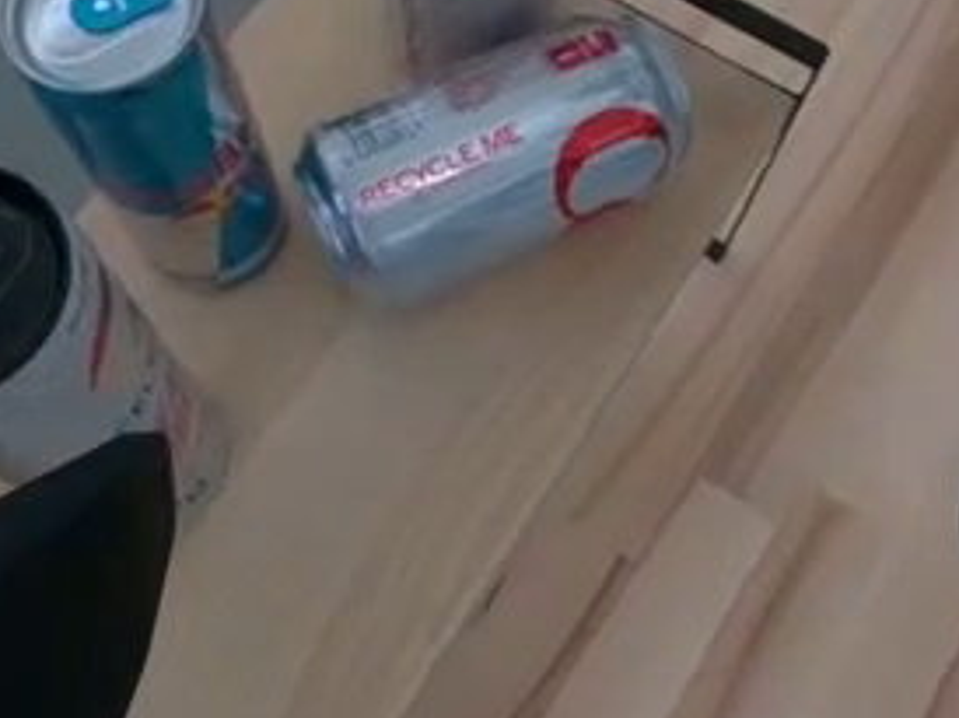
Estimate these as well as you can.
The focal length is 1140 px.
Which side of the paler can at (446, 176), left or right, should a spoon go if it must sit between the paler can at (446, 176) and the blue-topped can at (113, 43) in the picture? left
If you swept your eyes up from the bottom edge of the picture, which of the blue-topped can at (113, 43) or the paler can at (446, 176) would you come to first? the paler can
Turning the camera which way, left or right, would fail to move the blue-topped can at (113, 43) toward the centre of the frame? right
